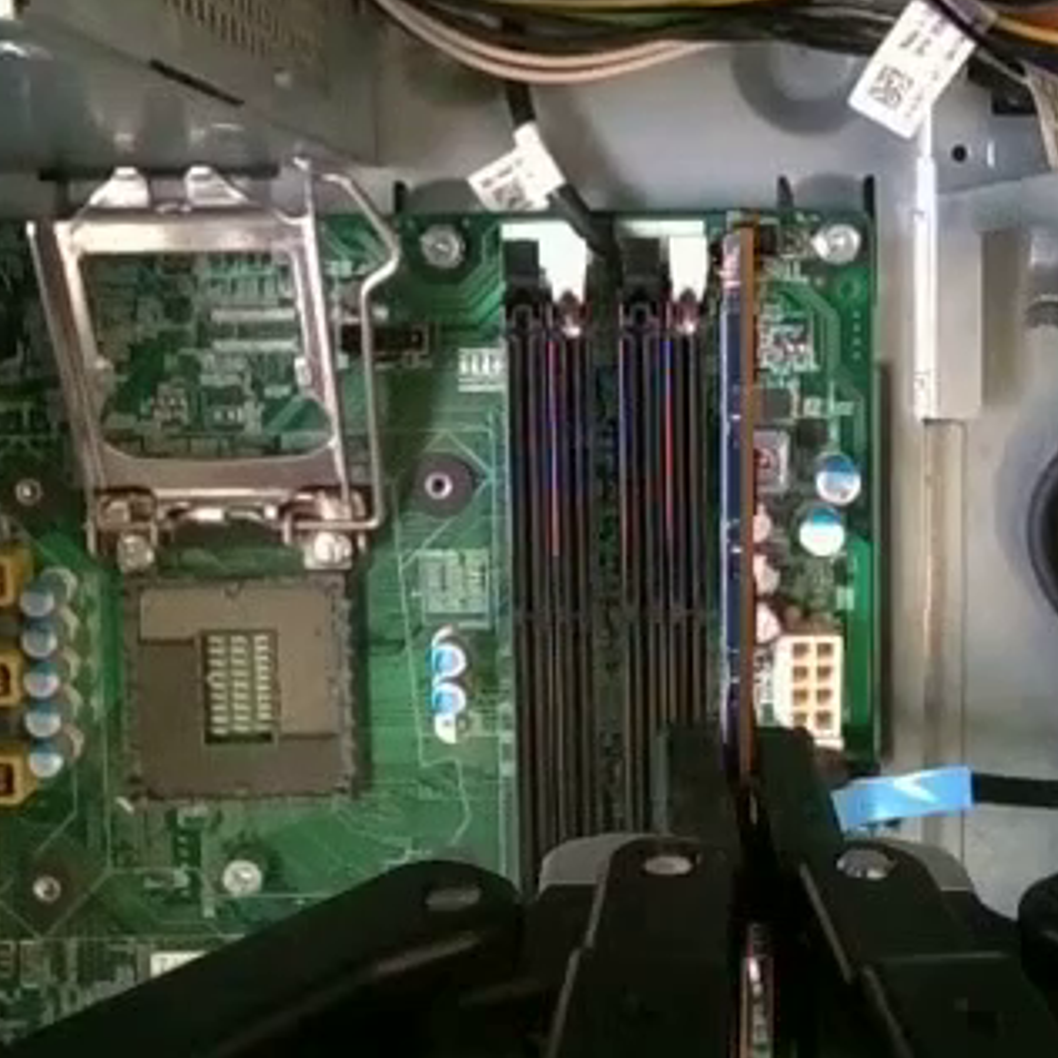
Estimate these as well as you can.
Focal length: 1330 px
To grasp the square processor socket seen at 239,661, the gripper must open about 0.041 m.
